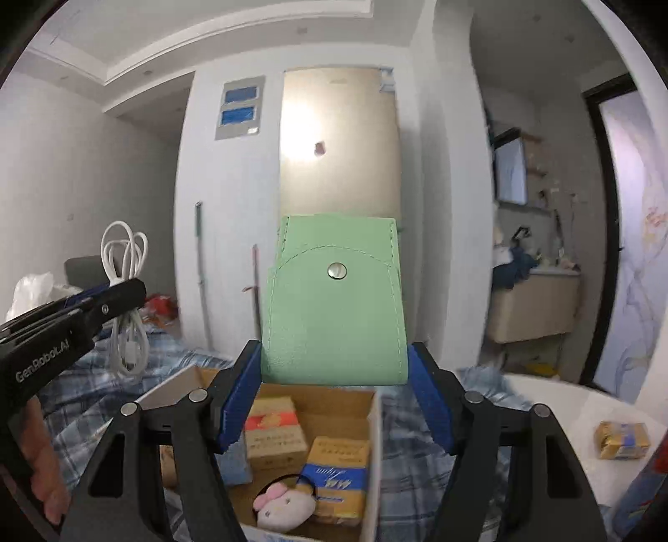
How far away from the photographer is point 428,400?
0.276 ft

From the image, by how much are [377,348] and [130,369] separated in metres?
0.165

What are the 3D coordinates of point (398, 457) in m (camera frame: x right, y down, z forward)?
(0.063, 0.172, 0.198)

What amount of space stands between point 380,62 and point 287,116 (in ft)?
3.514

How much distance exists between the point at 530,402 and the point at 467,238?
1.036m

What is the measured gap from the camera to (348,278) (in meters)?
0.132

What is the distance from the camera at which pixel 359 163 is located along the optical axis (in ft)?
3.244

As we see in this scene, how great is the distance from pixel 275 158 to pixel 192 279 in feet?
3.271

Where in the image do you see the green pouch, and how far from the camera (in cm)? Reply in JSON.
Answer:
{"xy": [334, 309], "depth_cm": 12.4}

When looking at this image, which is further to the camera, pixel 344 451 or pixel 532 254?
pixel 532 254

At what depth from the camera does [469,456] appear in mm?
48

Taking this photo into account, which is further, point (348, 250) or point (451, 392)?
point (348, 250)

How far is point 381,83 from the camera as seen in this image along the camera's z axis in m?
0.918

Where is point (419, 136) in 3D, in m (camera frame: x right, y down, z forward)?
(0.565, -0.927, 1.425)

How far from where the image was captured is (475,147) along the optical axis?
3.334ft

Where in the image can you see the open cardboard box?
(372,421)

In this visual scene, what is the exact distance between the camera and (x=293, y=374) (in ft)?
0.361

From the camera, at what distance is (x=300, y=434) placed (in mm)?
209

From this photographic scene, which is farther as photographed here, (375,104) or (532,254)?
(532,254)
